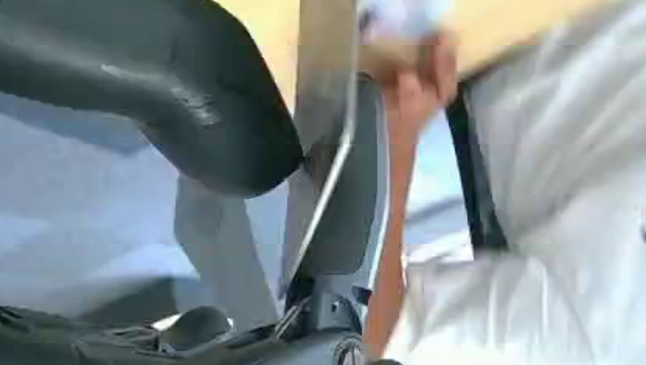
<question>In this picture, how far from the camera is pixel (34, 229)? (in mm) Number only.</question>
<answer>2766</answer>
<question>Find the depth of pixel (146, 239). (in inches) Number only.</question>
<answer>127.4</answer>
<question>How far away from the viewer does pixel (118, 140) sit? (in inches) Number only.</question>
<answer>89.6</answer>
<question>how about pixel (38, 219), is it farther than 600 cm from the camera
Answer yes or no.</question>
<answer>no</answer>
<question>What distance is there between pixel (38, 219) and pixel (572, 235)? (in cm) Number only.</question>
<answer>243.1</answer>
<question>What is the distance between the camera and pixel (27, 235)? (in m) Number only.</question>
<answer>2.815</answer>
